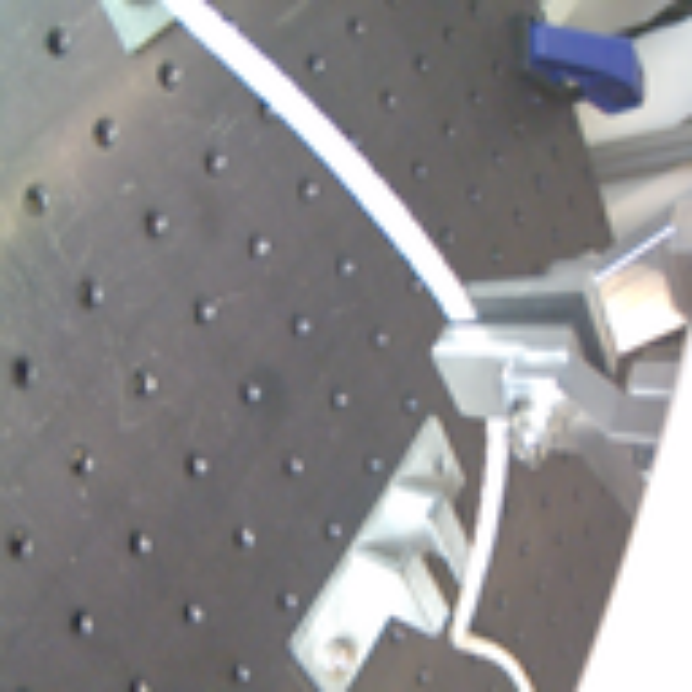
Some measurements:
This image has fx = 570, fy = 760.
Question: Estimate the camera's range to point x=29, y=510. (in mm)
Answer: 133 millimeters

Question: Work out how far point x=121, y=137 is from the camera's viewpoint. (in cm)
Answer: 14.9 centimeters

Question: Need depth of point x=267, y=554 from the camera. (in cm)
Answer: 17.8 centimeters

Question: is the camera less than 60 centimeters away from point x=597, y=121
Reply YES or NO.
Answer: NO

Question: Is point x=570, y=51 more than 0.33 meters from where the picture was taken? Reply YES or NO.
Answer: NO

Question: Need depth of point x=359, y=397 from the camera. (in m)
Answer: 0.201 meters

